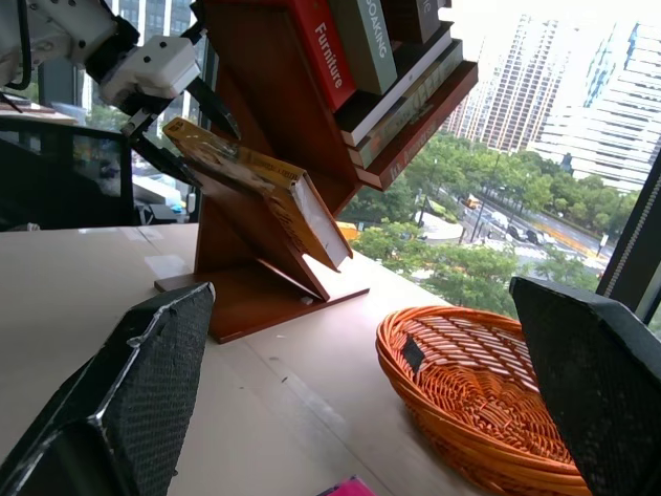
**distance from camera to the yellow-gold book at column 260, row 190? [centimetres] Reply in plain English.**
The estimated depth of the yellow-gold book at column 260, row 190 from the camera is 40.4 cm.

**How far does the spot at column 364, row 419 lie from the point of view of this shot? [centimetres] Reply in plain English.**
The z-distance from the camera to the spot at column 364, row 419 is 39.2 cm.

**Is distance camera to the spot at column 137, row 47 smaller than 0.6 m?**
yes

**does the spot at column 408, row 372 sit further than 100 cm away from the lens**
no

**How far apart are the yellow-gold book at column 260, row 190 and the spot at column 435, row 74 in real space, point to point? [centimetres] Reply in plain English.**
Straight-line distance, the yellow-gold book at column 260, row 190 to the spot at column 435, row 74: 19.7 cm.

